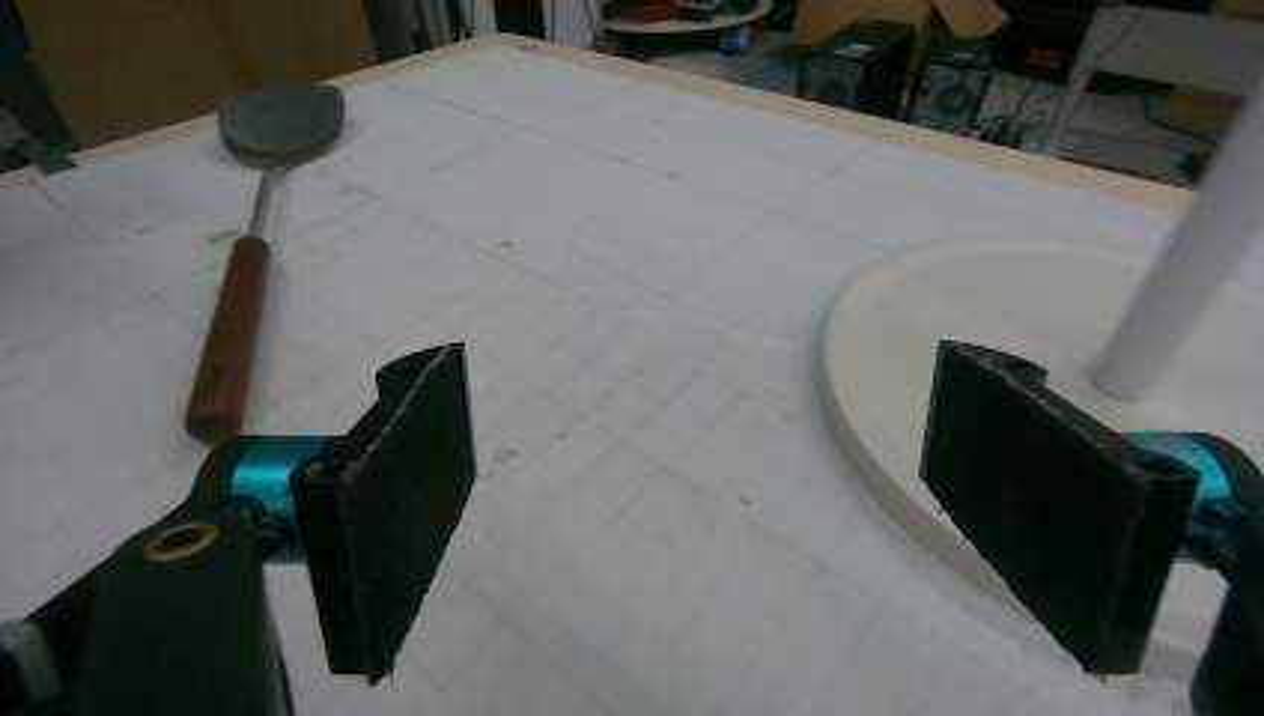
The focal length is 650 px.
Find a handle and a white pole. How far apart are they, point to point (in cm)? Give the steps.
Handle: at (222, 383), depth ≈ 23.8 cm
White pole: at (1208, 246), depth ≈ 18.7 cm
Difference across the image ≈ 32.3 cm
Depth difference = 23.8 - 18.7 = 5.1 cm
Straight-line distance = √(difference across the image² + depth difference²) = √(32.3² + 5.1²) = 32.7 cm
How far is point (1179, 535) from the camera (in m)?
0.065
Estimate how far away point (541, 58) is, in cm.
59.6
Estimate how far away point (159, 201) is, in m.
0.388
